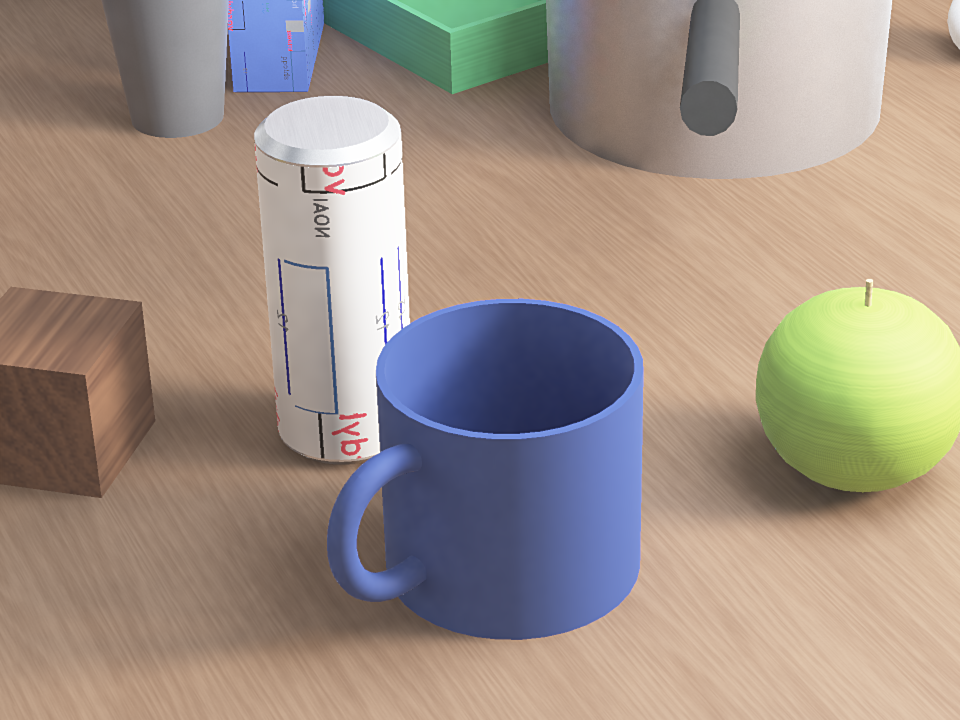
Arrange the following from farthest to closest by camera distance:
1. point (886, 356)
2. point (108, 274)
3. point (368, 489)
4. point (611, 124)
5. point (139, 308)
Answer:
point (611, 124) > point (108, 274) > point (139, 308) > point (886, 356) > point (368, 489)

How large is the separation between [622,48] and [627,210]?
75 mm

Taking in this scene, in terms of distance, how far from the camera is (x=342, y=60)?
3.936 ft

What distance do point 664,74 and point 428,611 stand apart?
1.167 ft

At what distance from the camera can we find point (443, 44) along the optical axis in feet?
3.778

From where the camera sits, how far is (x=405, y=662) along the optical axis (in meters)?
0.773

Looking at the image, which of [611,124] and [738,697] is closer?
[738,697]

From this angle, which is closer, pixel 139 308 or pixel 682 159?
pixel 139 308

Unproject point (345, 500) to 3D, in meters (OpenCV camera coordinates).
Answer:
(-0.044, 0.046, 0.743)

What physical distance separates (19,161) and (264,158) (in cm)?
32.6

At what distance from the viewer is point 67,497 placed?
861mm

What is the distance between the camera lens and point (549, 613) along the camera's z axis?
778 millimetres

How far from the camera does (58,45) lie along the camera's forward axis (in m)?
1.225

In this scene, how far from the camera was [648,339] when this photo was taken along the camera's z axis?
3.117 ft

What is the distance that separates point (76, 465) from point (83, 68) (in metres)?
0.398

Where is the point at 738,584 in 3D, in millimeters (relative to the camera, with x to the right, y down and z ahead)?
(91, 79, 806)

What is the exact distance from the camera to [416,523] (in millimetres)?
773
